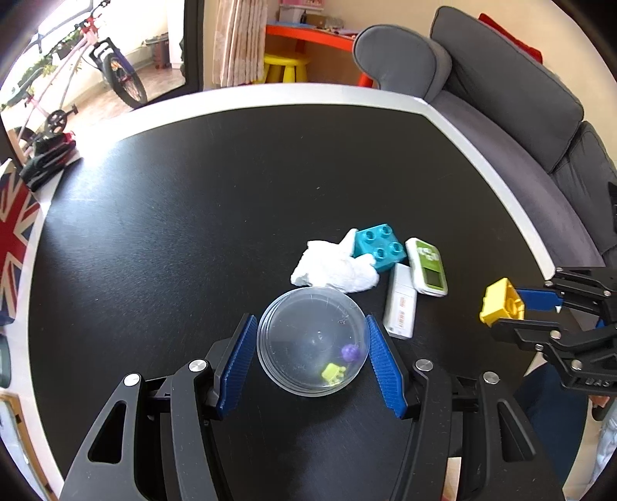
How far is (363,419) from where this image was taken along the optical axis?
0.128 meters

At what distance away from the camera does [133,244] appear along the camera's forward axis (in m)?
0.155

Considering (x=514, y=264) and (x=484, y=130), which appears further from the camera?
(x=484, y=130)

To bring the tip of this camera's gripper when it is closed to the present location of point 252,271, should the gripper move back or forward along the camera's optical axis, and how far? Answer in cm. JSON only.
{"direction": "forward", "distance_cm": 3.4}

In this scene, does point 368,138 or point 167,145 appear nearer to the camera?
point 167,145

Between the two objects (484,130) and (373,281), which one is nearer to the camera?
(373,281)

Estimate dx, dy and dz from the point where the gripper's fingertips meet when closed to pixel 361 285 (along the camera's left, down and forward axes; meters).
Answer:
(-0.035, -0.018, 0.029)

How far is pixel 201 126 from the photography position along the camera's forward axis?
0.237 m

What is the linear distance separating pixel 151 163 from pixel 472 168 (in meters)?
0.461

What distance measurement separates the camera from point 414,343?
0.159 m

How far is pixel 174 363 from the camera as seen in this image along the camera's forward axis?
0.125 m

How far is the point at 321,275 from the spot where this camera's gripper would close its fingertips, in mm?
28

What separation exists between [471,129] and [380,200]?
0.518m

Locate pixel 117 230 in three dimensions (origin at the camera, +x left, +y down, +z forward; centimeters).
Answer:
(17.2, -2.8, 15.7)

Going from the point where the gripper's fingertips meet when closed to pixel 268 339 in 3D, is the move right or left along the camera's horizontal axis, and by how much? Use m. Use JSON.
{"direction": "left", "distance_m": 0.019}

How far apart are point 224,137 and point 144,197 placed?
0.374 ft

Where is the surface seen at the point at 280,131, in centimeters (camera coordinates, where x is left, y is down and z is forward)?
(3.6, -15.3, 24.9)

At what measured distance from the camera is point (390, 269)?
184 mm

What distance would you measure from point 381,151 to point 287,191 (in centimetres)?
14.5

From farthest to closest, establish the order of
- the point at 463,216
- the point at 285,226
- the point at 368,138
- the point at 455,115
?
1. the point at 455,115
2. the point at 368,138
3. the point at 463,216
4. the point at 285,226

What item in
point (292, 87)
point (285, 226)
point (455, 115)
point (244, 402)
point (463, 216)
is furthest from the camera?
point (455, 115)

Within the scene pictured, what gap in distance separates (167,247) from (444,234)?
0.257 metres

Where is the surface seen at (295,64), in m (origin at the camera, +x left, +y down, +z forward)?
(0.083, -1.022, 0.909)

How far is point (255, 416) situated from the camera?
0.120 m

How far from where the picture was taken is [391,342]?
9.0 cm

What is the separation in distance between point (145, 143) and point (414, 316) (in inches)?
13.53

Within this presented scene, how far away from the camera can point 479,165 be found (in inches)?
12.82
